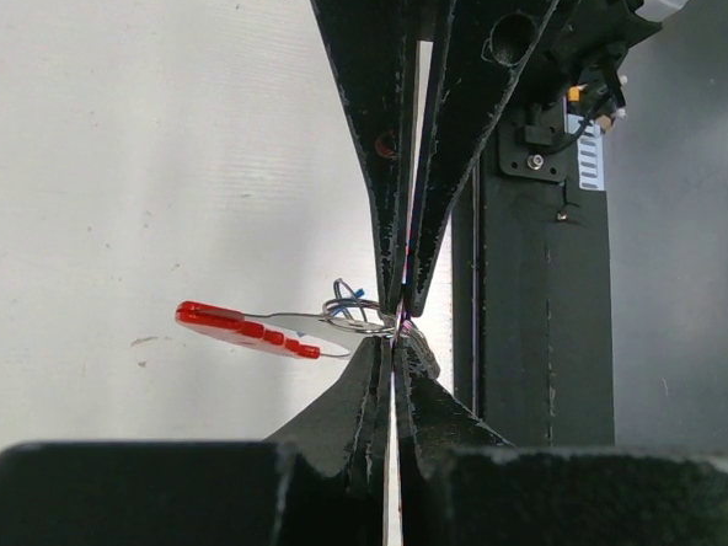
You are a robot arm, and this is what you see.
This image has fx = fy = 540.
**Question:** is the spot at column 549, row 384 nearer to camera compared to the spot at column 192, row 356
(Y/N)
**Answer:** N.

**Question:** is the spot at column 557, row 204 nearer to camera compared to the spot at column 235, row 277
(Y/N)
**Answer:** N.

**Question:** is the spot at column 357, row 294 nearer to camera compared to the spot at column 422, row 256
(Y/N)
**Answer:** N.

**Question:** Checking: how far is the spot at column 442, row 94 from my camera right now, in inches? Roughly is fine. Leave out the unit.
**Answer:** 4

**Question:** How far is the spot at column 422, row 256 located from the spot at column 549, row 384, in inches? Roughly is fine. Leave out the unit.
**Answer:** 14

